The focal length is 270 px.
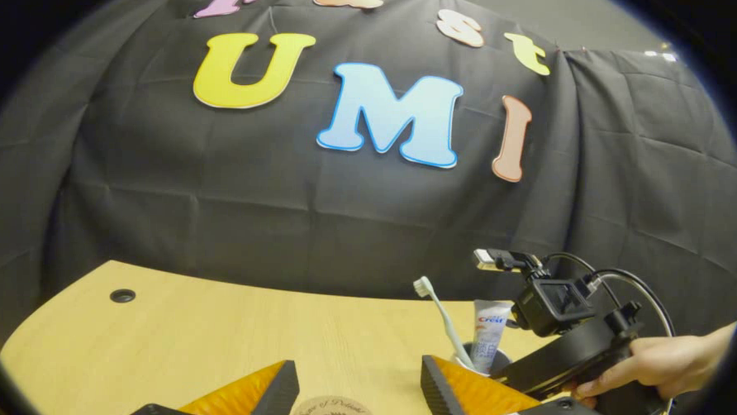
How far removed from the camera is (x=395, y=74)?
2.356 ft

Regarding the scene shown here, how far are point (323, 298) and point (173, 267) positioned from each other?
477 mm

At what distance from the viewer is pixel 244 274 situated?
0.66m

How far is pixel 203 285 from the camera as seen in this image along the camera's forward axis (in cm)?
49.3

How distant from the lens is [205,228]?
62.8cm

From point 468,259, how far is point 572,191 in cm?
66.4

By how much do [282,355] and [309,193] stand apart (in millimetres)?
481

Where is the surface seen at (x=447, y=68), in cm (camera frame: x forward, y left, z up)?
(74.2, -26.6, 54.5)

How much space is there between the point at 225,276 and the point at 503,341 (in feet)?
2.56

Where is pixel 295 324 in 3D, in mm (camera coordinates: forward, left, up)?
(440, 141, -252)

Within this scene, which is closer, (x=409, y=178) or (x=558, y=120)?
(x=409, y=178)

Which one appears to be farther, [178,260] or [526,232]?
[526,232]

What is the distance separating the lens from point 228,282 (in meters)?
0.65

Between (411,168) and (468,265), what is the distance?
1.386ft

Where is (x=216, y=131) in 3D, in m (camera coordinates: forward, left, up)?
(0.623, 0.421, 0.261)

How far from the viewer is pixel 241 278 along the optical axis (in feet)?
2.16

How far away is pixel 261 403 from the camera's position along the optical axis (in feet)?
0.25

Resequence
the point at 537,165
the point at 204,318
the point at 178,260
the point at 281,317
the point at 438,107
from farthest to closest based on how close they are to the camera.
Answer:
1. the point at 537,165
2. the point at 438,107
3. the point at 178,260
4. the point at 281,317
5. the point at 204,318

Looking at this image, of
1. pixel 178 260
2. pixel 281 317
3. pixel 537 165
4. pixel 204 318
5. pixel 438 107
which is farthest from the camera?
pixel 537 165

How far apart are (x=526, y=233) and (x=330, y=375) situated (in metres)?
0.89

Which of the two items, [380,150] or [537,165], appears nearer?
[380,150]

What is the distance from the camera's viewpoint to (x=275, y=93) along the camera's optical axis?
66.5 centimetres

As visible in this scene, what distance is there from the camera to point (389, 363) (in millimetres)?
370
